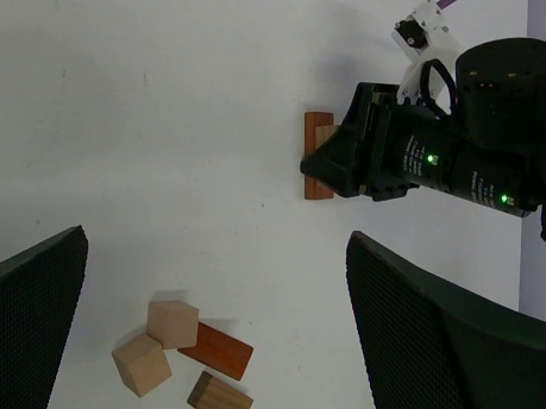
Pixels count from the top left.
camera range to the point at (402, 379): 4 inches
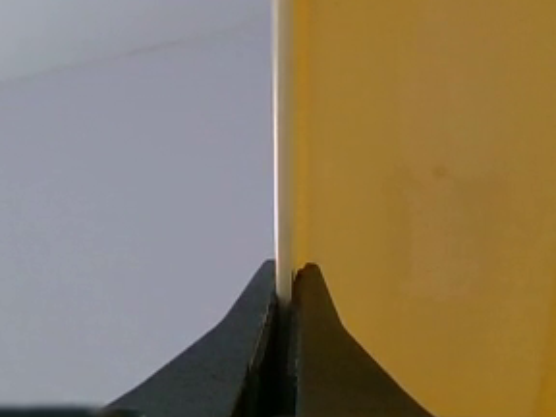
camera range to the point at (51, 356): 29 inches
